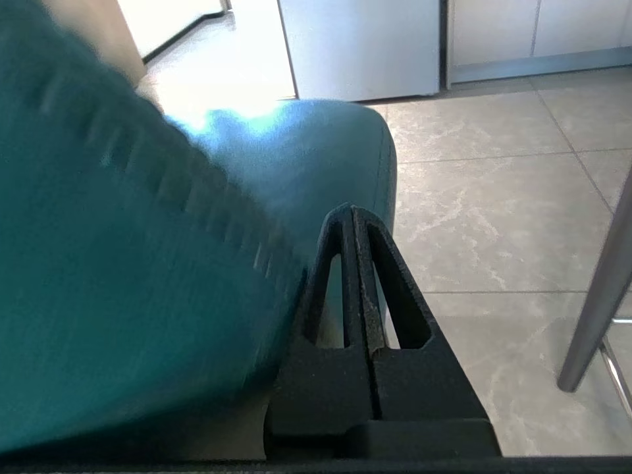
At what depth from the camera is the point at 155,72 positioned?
9.236 feet

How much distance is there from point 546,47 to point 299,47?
1.018m

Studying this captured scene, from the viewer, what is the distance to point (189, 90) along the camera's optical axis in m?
2.420

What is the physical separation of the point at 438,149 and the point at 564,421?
0.995 meters

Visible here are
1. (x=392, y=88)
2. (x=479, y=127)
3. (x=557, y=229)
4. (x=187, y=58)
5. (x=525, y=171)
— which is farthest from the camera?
(x=187, y=58)

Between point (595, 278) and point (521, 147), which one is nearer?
point (595, 278)

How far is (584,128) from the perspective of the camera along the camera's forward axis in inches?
56.74

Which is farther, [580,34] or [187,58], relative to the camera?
[187,58]

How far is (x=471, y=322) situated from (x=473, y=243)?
25.9 cm

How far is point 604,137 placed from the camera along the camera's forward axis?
1.380 m

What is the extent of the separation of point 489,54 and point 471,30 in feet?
0.442

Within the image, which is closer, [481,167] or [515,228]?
[515,228]

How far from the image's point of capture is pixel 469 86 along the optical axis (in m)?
1.846

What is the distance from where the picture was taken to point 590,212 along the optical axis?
1121mm

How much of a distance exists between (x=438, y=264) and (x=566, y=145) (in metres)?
0.704

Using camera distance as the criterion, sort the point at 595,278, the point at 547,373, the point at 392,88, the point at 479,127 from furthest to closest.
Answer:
the point at 392,88, the point at 479,127, the point at 547,373, the point at 595,278

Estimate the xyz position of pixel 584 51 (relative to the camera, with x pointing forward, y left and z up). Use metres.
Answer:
(1.708, -1.096, 0.758)

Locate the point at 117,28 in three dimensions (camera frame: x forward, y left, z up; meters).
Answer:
(2.513, 1.191, 1.250)

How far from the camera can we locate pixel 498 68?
5.938ft

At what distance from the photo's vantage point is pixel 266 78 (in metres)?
2.342

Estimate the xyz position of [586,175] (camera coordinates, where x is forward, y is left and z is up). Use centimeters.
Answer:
(124.6, -80.4, 18.4)

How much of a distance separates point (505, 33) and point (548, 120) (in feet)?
1.494

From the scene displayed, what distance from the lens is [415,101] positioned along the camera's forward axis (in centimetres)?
181.9
